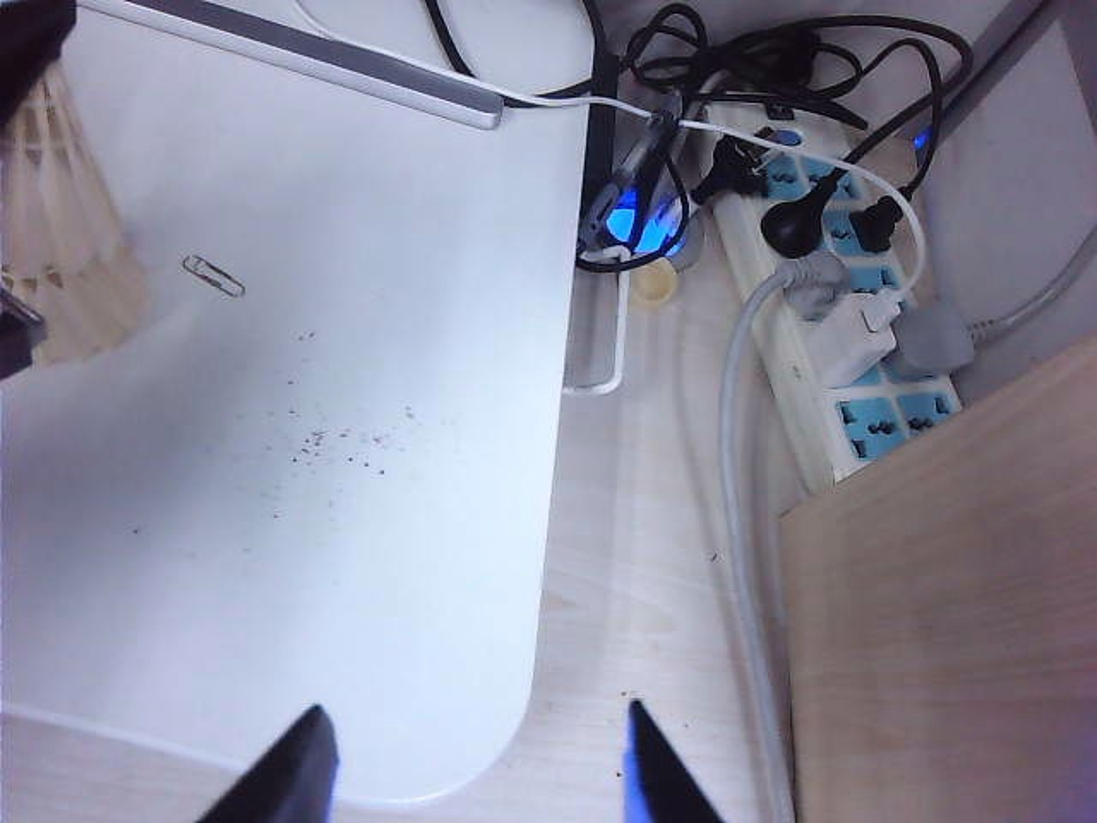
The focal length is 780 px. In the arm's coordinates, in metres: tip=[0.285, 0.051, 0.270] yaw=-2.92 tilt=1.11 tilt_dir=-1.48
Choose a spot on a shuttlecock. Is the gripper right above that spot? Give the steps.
Shuttlecock: at (71, 266)
Where the gripper would land: (383, 812)
Error right in the image ≈ -0.132 m
Error up in the image ≈ 0.161 m
Image right, in the arm's axes = (cos(yaw), sin(yaw)) = (cos(-2.92), sin(-2.92)) = (-0.976, -0.220)
Image up, in the arm's axes = (-sin(yaw), cos(yaw)) = (0.220, -0.976)
Move = error right × image right + error up × image up = -0.132 × (-0.976, -0.220) + 0.161 × (0.220, -0.976) = (0.164, -0.128) m
Target = tip + move = (0.285, 0.051) + (0.164, -0.128) = (0.449, -0.077) m
Distance to move = √(0.164² + (-0.128)²) = 0.208 m
Lined up (within 0.02 m)? 0.208 ≥ 0.02, so no
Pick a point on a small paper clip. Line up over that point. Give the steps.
Small paper clip: at (199, 266)
Where the gripper would land: (383, 812)
Error right in the image ≈ -0.103 m
Error up in the image ≈ 0.198 m
Image right, in the arm's axes = (cos(yaw), sin(yaw)) = (cos(-2.92), sin(-2.92)) = (-0.976, -0.220)
Image up, in the arm's axes = (-sin(yaw), cos(yaw)) = (0.220, -0.976)
Move = error right × image right + error up × image up = -0.103 × (-0.976, -0.220) + 0.198 × (0.220, -0.976) = (0.144, -0.171) m
Target = tip + move = (0.285, 0.051) + (0.144, -0.171) = (0.429, -0.120) m
Distance to move = √(0.144² + (-0.171)²) = 0.224 m
Lined up to begin with (within 0.02 m)? 0.224 ≥ 0.02, so no
